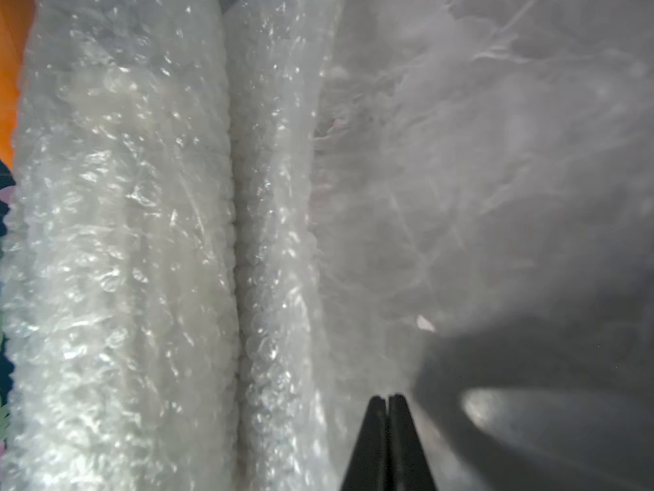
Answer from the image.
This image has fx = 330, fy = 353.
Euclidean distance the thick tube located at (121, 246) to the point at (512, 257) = 5.2 inches
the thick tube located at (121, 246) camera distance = 5.1 inches
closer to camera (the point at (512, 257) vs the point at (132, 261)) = The point at (512, 257)
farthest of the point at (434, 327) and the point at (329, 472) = The point at (329, 472)
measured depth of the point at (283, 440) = 5.3 inches
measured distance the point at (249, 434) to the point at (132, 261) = 3.1 inches
